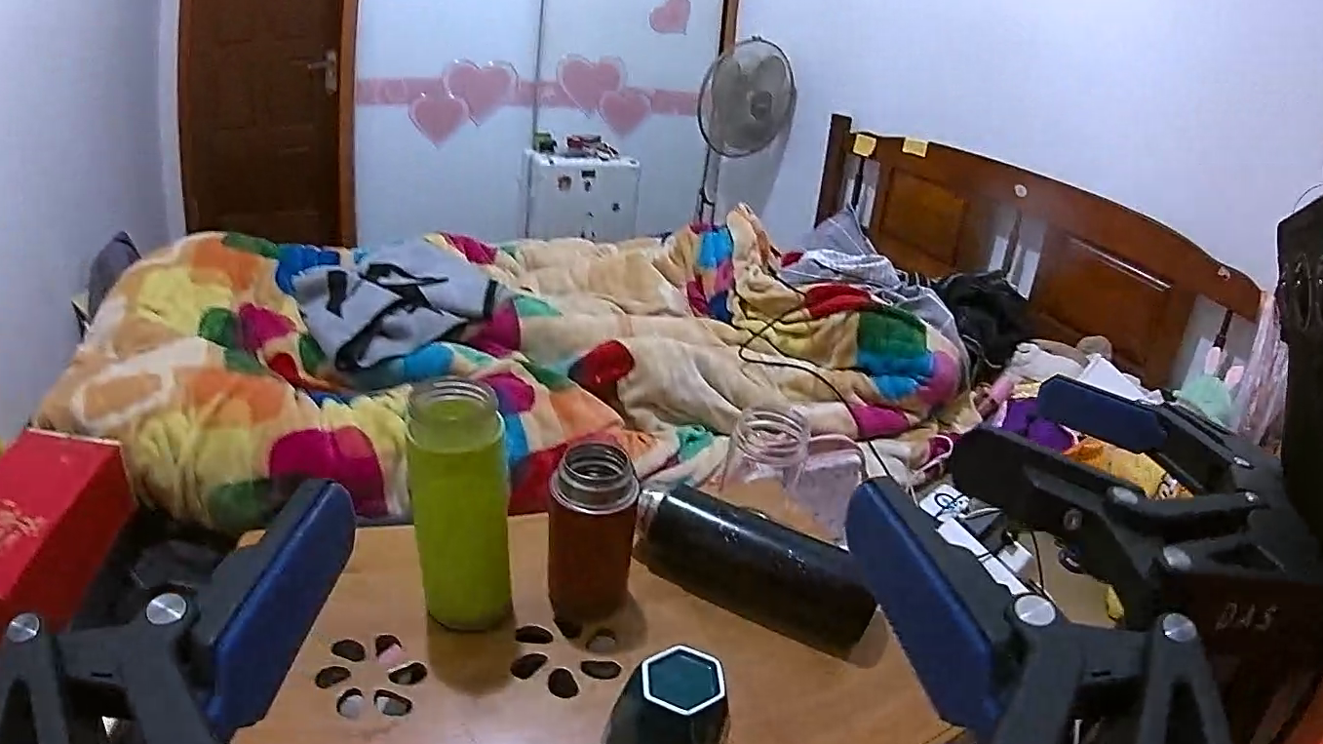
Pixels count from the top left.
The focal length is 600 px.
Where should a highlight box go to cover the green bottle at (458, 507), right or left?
Left.

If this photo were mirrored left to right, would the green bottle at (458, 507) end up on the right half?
Yes.

